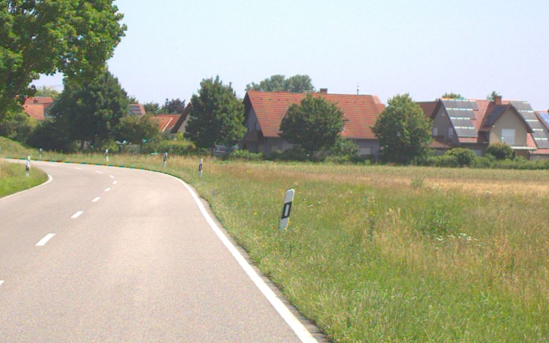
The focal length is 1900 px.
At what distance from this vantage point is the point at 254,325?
1652cm

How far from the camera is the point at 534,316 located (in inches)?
633

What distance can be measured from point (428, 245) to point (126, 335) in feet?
38.5

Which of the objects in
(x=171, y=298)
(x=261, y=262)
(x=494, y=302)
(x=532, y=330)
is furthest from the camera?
(x=261, y=262)

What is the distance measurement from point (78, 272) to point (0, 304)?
15.2 ft

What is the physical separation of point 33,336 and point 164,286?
566 centimetres

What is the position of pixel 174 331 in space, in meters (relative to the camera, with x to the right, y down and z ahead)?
(-0.83, 1.33, 15.88)

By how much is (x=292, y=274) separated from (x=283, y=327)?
5.43 meters

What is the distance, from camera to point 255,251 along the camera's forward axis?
27506 millimetres

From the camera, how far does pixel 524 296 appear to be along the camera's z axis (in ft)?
57.1

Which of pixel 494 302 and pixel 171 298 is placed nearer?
pixel 494 302

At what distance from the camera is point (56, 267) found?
24.1 metres

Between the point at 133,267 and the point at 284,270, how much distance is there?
7.60 feet

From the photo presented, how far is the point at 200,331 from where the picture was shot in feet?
52.2

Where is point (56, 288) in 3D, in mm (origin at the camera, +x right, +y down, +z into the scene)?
(-2315, 1234, 20117)

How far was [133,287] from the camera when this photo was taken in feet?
66.8

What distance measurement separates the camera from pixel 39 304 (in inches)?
721

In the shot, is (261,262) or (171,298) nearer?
(171,298)

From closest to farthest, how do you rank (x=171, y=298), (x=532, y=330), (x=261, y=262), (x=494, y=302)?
(x=532, y=330)
(x=494, y=302)
(x=171, y=298)
(x=261, y=262)

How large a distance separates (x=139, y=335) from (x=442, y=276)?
20.3 feet

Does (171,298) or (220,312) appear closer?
(220,312)

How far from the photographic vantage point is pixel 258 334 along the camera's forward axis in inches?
618

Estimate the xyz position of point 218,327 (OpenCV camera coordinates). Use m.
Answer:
(-0.48, 1.32, 16.14)
